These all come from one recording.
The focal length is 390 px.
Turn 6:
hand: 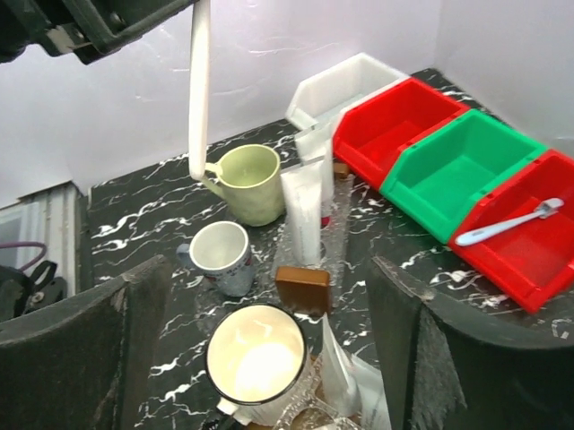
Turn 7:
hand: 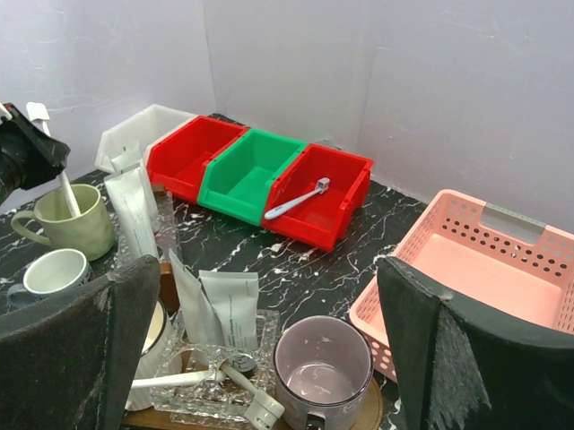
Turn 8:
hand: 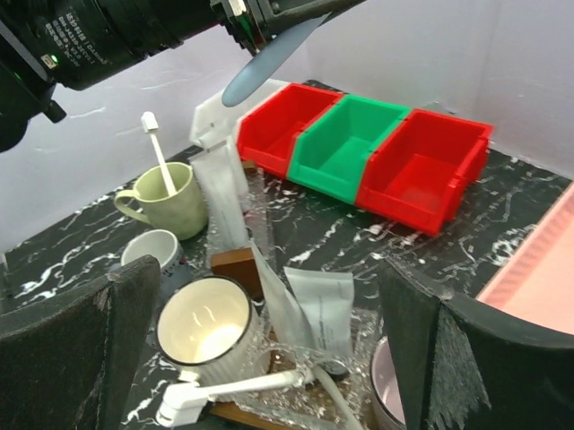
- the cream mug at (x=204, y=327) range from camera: 35 cm
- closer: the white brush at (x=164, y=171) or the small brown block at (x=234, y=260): the small brown block
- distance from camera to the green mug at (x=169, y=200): 52 cm
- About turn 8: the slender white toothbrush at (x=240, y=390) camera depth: 28 cm
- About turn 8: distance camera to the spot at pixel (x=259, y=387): 29 cm
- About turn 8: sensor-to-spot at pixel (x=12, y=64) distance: 21 cm
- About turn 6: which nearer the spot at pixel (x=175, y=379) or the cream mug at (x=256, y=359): the cream mug at (x=256, y=359)
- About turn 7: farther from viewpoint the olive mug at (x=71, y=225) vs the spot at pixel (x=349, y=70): the spot at pixel (x=349, y=70)
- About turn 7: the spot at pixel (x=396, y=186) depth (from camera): 73 cm
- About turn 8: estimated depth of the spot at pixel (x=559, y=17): 48 cm
